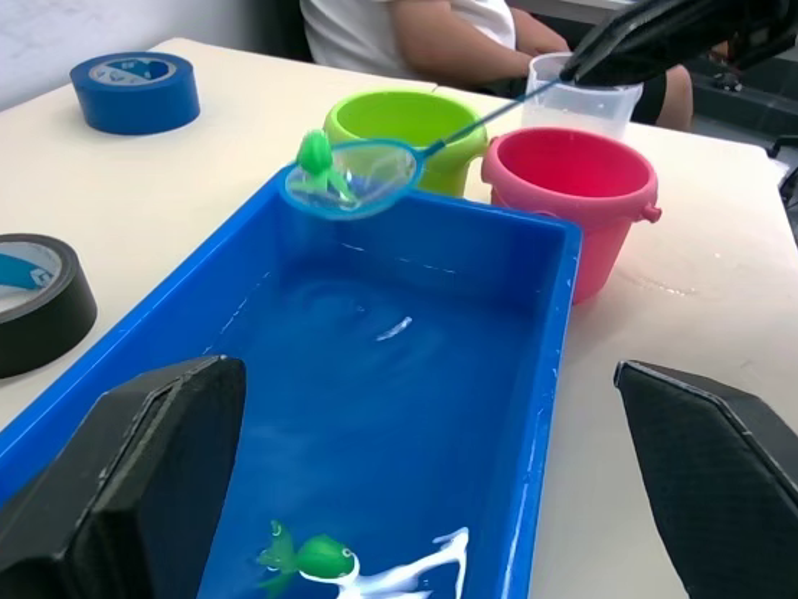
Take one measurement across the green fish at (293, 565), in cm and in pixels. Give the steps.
Actual span ≈ 3.2 cm
Edge pixels: (260, 556), (337, 578)
Apparent span = √((337 − 260)² + (578 − 556)²) = 80 px
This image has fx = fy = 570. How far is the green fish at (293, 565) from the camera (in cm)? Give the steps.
Distance from the camera = focal length × actual span ÷ apparent span = 570 × 3.2 ÷ 80 = 22.8 cm
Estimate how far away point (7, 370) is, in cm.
29.6
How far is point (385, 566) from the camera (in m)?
0.219
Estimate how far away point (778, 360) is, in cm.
36.4
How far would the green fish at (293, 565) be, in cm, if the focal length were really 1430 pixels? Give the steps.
Distance from the camera = focal length × actual span ÷ apparent span = 1430 × 3.2 ÷ 80 = 57.2 cm
